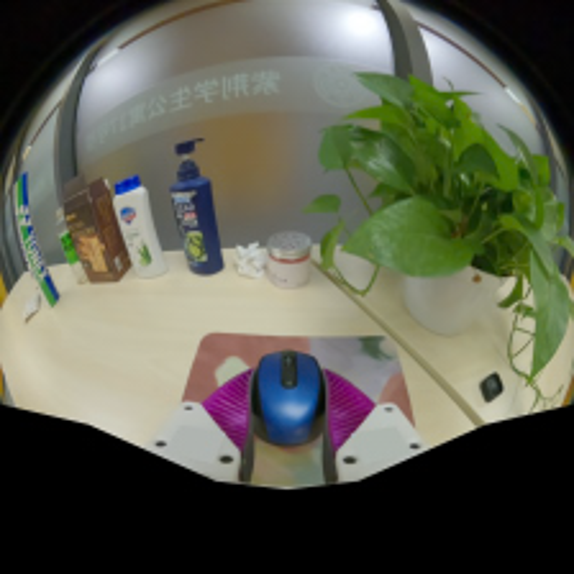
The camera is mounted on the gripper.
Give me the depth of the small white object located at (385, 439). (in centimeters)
6.9 centimetres.
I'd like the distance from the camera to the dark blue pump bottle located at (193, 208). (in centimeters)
30.9 centimetres.
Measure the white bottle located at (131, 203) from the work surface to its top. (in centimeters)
19.0 centimetres.
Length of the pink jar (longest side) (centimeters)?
9.2 centimetres.
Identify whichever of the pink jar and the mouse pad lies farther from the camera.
The pink jar.
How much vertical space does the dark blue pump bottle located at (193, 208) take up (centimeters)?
19.4 centimetres.
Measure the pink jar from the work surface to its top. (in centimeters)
7.0 centimetres.
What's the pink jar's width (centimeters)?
6.2 centimetres.
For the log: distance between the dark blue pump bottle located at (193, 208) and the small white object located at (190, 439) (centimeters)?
31.8 centimetres.
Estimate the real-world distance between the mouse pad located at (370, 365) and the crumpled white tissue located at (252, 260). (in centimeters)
25.6 centimetres.
